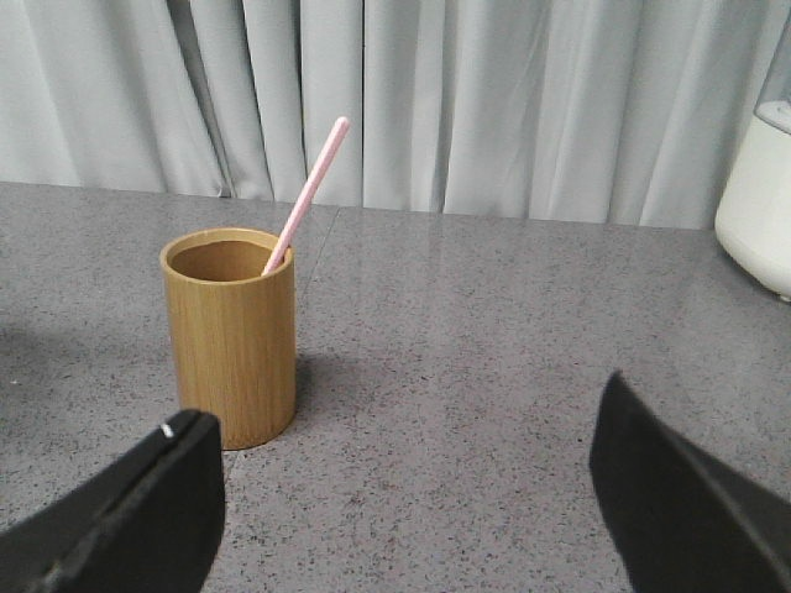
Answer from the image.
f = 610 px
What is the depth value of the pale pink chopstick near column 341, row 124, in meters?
About 0.377 m
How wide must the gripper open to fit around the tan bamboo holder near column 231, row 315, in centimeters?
About 7.8 cm
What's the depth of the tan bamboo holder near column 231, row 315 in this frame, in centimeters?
About 36.7 cm
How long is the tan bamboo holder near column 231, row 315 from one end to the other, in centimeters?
About 15.0 cm
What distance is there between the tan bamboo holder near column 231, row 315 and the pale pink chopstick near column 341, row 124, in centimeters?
About 13.5 cm
